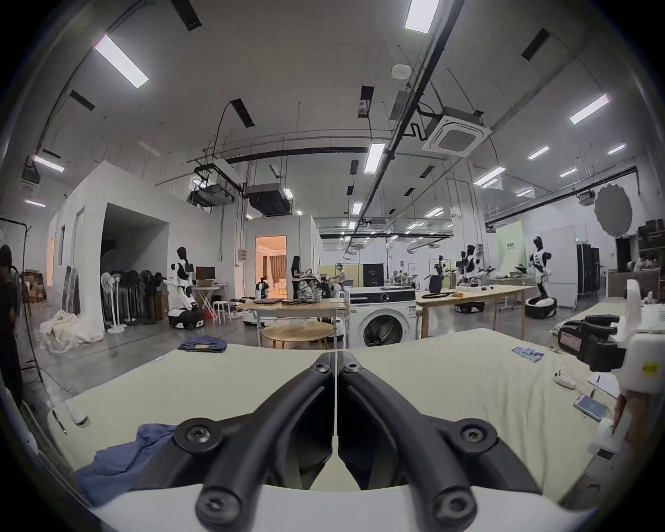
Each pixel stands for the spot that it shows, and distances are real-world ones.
### distance the spot at pixel 362,298 and the spot at pixel 356,111
5.24 meters

### depth from camera for the spot at pixel 217,393
0.54 meters

### Quick one: depth of the spot at pixel 356,111?
4.26 meters

### Find the distance between the spot at pixel 243,187 and the camera.
5.63 meters

### does the spot at pixel 362,298 sit closer to the lens than the spot at pixel 291,251 does
Write 1 for yes and 0 for no.
1

### I'd like the distance from the camera to the spot at pixel 255,306.
1.69 meters

